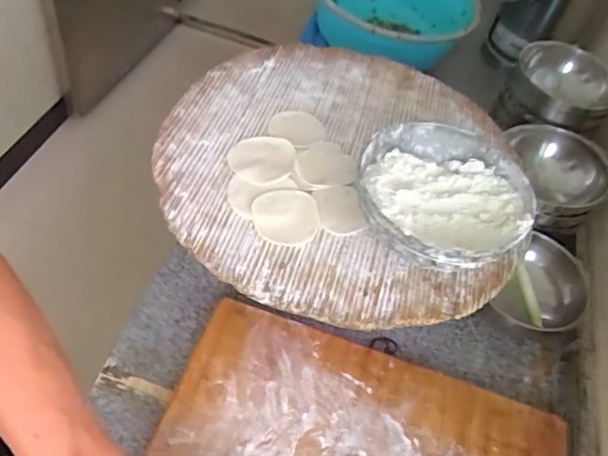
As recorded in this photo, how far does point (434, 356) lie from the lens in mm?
621

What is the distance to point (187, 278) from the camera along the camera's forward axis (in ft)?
2.081

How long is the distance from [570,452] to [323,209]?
348 mm

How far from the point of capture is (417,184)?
54.3cm

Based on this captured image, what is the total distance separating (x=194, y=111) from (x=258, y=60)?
5.14 inches

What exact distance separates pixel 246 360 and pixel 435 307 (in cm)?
19.9

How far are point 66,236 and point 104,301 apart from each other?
28.1 centimetres

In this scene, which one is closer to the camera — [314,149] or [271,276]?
[271,276]

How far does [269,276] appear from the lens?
50.7cm

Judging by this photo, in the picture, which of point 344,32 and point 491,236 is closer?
point 491,236

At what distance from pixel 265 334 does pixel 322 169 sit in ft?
0.625

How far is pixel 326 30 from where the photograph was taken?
0.918m

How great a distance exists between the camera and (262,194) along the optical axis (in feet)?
1.840

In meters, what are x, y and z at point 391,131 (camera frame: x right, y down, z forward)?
(0.090, -0.099, 0.554)

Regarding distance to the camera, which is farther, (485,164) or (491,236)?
(485,164)

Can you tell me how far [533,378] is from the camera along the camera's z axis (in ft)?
2.027

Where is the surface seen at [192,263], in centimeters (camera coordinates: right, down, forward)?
(-13.5, 4.3, 64.4)

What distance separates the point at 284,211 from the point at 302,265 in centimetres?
6.7

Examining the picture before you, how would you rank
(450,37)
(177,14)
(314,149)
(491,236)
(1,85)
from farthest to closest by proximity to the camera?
(177,14)
(1,85)
(450,37)
(314,149)
(491,236)

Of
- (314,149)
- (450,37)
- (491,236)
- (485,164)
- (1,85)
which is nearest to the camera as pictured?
(491,236)

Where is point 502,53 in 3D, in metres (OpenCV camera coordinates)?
(0.363, -0.318, 0.987)

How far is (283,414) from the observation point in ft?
1.735

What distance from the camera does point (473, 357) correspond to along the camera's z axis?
24.60 inches
